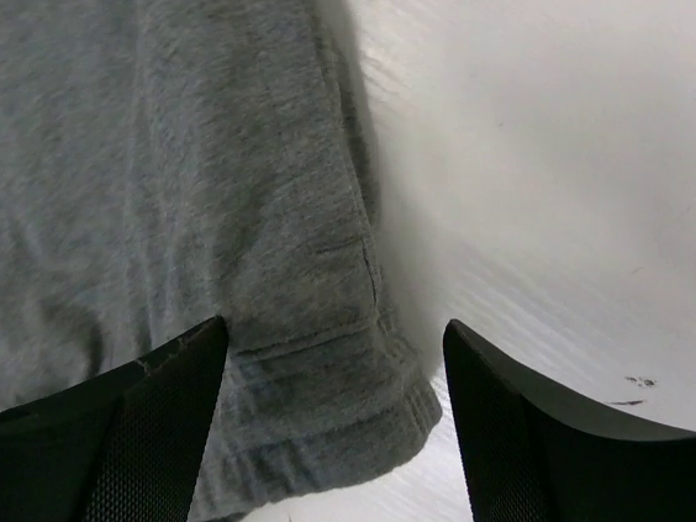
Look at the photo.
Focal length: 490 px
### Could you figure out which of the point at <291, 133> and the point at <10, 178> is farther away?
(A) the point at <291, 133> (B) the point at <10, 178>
B

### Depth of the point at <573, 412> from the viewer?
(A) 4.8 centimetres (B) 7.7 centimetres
B

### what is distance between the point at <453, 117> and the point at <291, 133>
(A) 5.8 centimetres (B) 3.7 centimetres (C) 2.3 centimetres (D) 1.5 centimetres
A

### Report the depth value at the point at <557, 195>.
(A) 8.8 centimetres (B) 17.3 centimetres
B

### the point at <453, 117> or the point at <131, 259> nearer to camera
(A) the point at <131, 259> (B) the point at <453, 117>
B

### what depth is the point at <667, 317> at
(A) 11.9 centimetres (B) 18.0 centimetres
B

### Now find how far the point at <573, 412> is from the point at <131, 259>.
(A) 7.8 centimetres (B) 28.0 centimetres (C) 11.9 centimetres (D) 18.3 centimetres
D

